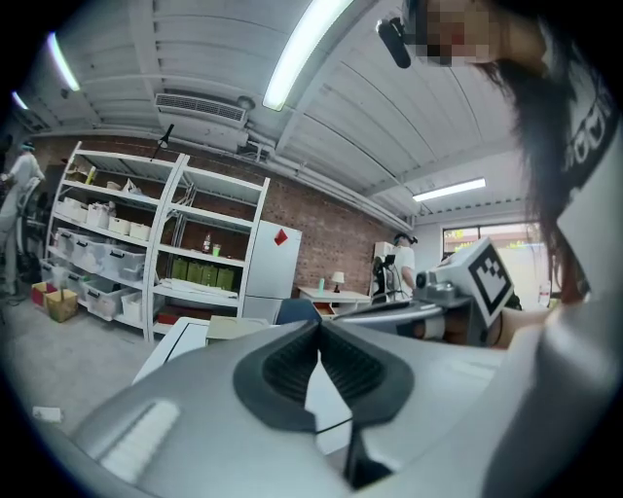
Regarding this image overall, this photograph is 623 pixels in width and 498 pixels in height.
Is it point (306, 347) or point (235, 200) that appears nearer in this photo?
point (306, 347)

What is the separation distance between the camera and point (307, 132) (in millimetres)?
1756

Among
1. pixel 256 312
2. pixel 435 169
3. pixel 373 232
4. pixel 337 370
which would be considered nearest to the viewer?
pixel 337 370

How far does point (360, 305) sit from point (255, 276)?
2073 millimetres

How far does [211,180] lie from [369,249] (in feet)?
10.523

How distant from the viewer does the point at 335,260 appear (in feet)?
9.302

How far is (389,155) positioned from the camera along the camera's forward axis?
73.89 inches

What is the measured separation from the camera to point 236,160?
196.7 centimetres

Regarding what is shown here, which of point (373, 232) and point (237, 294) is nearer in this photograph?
point (237, 294)

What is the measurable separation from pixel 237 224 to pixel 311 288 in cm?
165.6

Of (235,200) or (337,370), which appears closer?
(337,370)

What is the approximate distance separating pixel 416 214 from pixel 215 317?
4.541 meters

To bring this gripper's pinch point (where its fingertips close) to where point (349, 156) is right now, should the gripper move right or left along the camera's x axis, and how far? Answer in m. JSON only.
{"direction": "right", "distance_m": 0.553}

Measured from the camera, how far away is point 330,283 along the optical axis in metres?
2.781

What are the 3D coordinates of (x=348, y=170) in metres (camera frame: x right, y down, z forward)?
(0.621, -1.435, 2.463)

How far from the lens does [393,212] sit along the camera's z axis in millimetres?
3696

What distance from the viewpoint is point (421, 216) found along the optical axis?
352.4cm

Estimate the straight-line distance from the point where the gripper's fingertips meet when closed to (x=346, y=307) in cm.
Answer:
272.0

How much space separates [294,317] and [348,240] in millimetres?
2212

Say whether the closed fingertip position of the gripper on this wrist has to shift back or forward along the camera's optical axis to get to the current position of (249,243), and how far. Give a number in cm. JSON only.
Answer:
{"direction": "forward", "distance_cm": 134.0}

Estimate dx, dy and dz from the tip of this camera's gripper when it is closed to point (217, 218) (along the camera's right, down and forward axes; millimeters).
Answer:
(-999, -366, 1209)

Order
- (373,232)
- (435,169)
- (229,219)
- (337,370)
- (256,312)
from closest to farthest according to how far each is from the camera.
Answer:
(337,370) → (229,219) → (256,312) → (435,169) → (373,232)

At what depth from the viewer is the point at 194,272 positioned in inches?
54.35

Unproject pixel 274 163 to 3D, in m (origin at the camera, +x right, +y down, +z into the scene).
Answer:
(-0.616, -1.284, 1.987)

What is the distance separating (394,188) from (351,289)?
2.206 meters

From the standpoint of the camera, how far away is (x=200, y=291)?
128.8 centimetres

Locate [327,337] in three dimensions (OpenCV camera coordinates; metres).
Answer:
(0.008, 0.059, 0.089)
